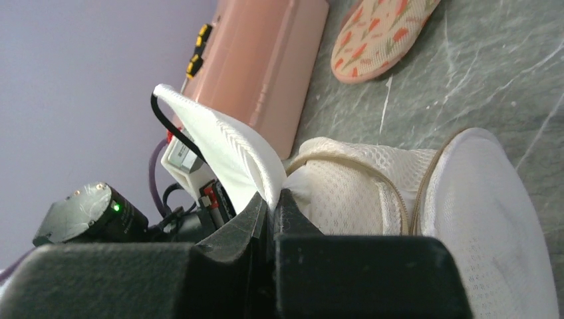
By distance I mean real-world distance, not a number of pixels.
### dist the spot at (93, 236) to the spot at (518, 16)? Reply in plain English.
Estimated: 0.465 meters.

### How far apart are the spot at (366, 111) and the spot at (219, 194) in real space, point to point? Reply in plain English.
Roughly 0.289 meters in a straight line.

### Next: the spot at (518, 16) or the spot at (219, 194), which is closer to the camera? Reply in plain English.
The nearer one is the spot at (219, 194).

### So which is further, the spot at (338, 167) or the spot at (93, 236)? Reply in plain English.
The farther one is the spot at (93, 236).

